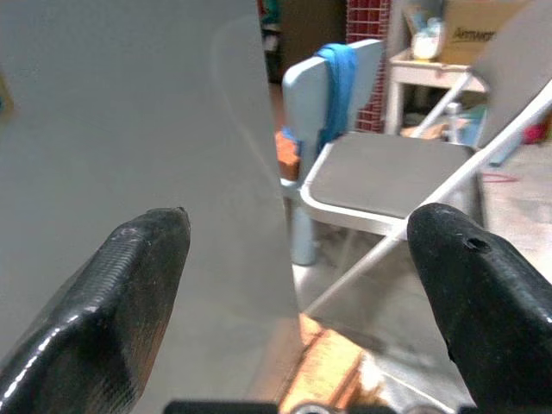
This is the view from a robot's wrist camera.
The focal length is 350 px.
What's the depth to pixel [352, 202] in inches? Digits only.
30.6
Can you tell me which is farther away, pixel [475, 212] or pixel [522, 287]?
pixel [475, 212]
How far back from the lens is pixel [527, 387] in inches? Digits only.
2.4
